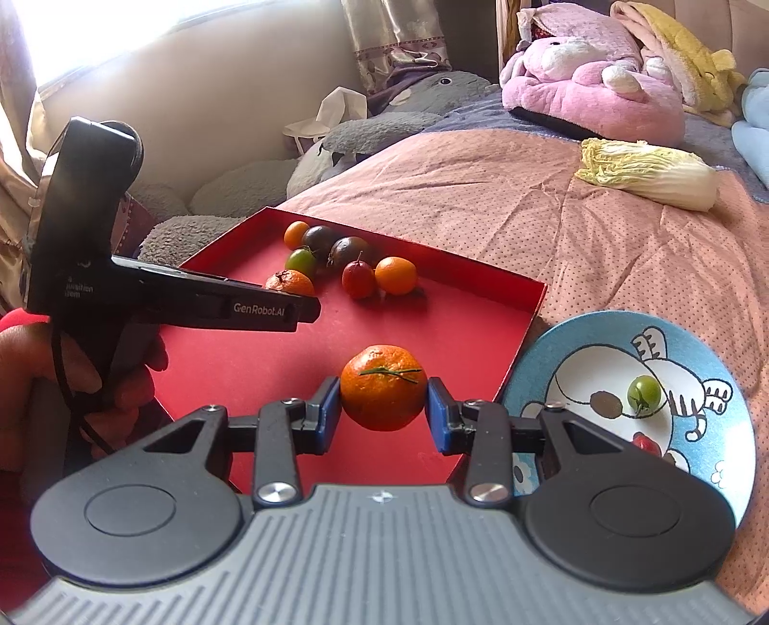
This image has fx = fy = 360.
If the blue cartoon plate at (583, 363) gets towed away from the middle of the image, which side goes last, right or left?
left
If the blue cartoon plate at (583, 363) were pushed a little toward the right edge of the frame, would it get farther from the centre?
yes
If this scene were split into depth-ordered layers for compositing, would the layer for the green tomato at (644, 393) sit above the layer for the red fruit at (359, 281)?
yes
Would the camera flash's light be weaker by the time it reached the green tomato at (644, 393) than at the red fruit at (359, 281)?
no
